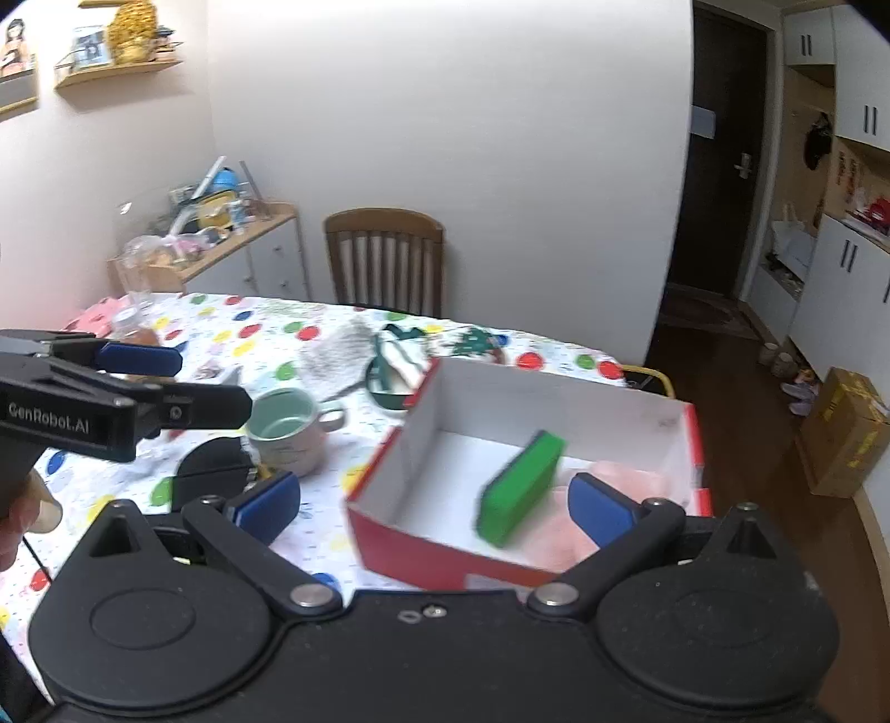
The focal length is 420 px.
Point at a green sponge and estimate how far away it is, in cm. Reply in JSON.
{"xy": [520, 485], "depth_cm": 34.5}
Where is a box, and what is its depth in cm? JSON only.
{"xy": [412, 505], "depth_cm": 40.9}
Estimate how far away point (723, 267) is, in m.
2.41
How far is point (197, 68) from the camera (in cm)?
99.7
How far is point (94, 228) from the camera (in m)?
0.84
